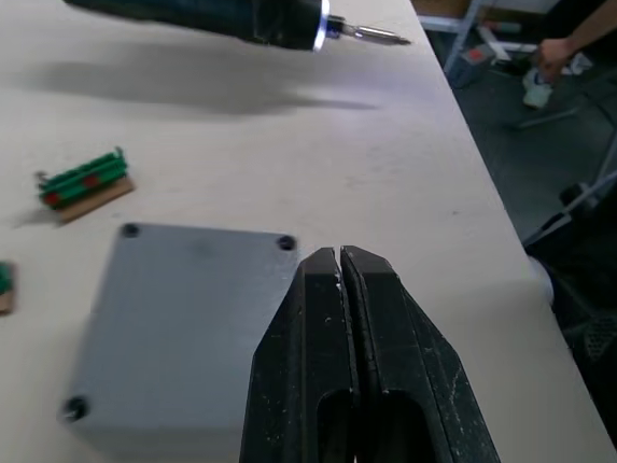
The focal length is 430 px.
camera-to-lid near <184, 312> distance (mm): 148
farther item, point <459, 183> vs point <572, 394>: point <459, 183>
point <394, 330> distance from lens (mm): 66
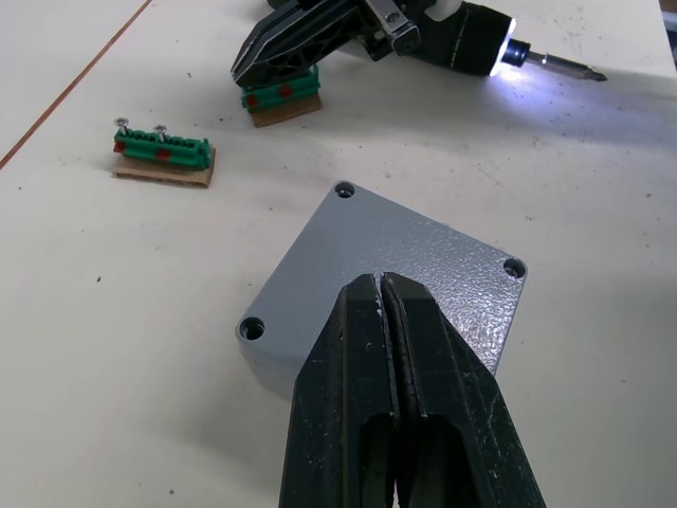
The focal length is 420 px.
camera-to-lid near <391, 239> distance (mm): 148
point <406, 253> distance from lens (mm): 145
